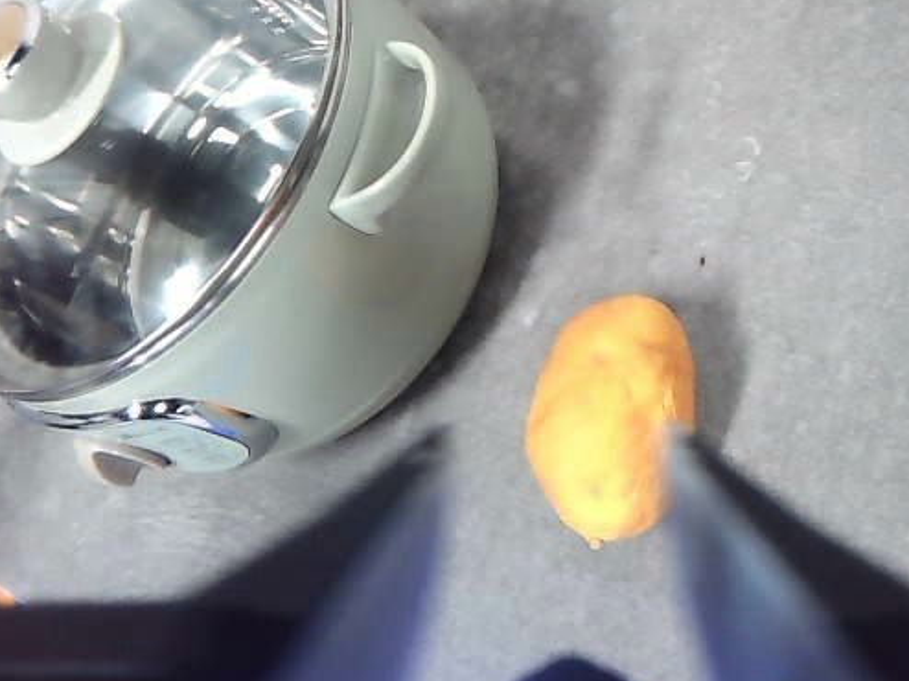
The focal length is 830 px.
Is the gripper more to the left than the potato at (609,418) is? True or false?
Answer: true
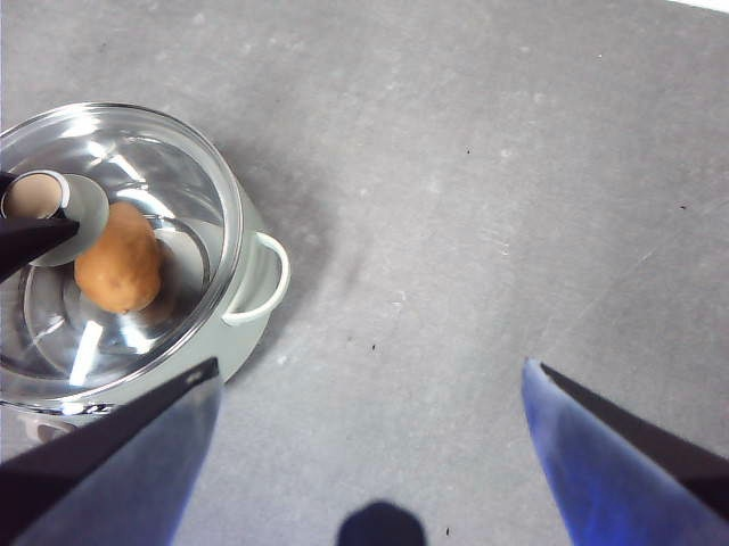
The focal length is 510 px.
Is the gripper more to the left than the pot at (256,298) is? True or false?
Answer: false
